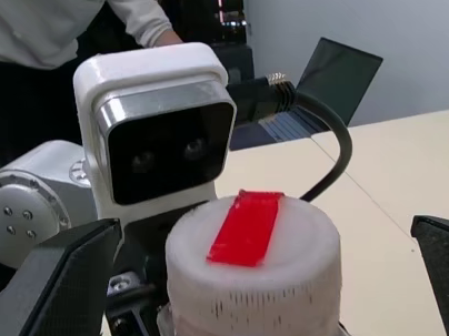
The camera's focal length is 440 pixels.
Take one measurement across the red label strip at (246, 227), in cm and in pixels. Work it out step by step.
Actual size ≈ 1.1 cm
Opposite edges: (224, 221), (271, 235)
Size in the image = √((271 − 224)² + (235 − 221)²) = 49 px
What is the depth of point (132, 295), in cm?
15.0
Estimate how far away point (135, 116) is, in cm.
11.8
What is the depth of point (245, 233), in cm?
9.1
